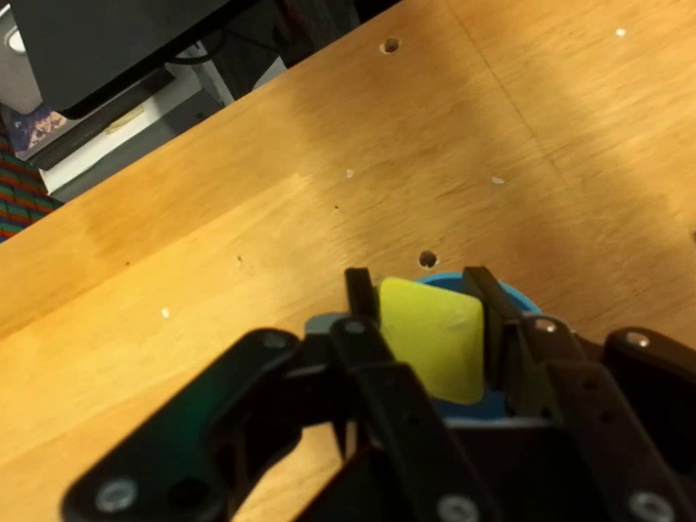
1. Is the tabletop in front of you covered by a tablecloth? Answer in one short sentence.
No, the tabletop is bare.
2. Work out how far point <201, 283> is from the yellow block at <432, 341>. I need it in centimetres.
22.1 cm.
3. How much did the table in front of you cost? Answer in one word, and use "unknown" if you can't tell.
Unknown
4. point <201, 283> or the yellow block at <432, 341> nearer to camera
The yellow block at <432, 341>.
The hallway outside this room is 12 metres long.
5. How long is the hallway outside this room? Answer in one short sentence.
The hallway is 12 metres long.
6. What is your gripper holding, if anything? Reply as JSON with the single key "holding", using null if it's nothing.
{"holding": "yellow block"}
